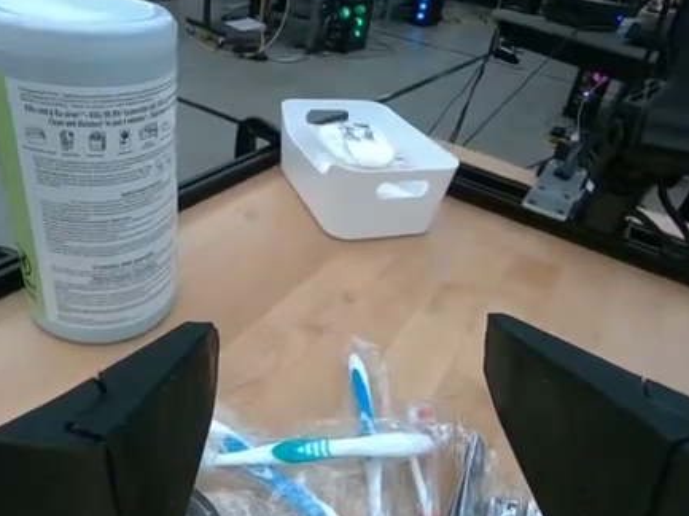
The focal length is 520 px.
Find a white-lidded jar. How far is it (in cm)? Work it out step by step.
Pixel: (93, 164)
Opposite edges: (0, 166), (175, 166)
Apparent size = 175 - 0 = 175 px
Real size ≈ 10.0 cm
Distance from the camera = focal length · real size / apparent size = 520 · 10.0 / 175 = 29.7 cm
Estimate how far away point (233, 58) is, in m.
4.13
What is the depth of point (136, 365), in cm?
7.9
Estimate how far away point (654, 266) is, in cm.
54.3
